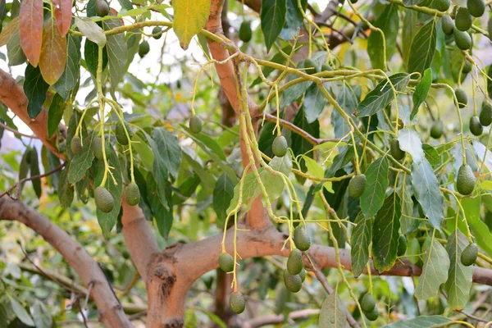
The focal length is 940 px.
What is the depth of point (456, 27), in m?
1.562
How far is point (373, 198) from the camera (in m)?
1.397
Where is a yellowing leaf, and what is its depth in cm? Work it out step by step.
Pixel: (52, 53)
Opposite edges: (52, 18), (52, 84)
Apparent size = 84 - 18 = 66 px
Physical size ≈ 9.7 cm
Distance from the camera = focal length * physical size / apparent size = 940 * 9.7 / 66 = 138.2 cm
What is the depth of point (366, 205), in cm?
139.7
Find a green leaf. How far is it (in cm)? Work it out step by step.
Pixel: (112, 190)
Opposite edges: (107, 238), (110, 144)
Apparent size = sqrt((110 - 107)^2 + (238 - 144)^2) = 94 px
Physical size ≈ 15.5 cm
Distance from the camera = focal length * physical size / apparent size = 940 * 15.5 / 94 = 155.0 cm
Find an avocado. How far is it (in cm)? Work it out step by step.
Pixel: (465, 180)
Opposite edges: (465, 165), (465, 195)
Apparent size = 195 - 165 = 30 px
Physical size ≈ 4.6 cm
Distance from the camera = focal length * physical size / apparent size = 940 * 4.6 / 30 = 144.1 cm
